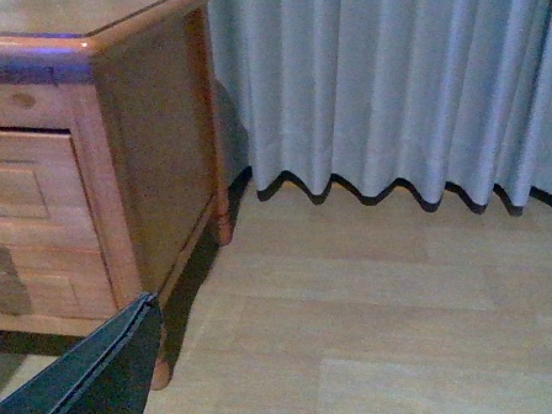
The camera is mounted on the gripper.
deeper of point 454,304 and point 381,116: Point 381,116.
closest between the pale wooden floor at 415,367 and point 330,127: The pale wooden floor at 415,367.
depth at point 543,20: 86 cm.
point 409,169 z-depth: 110 cm.
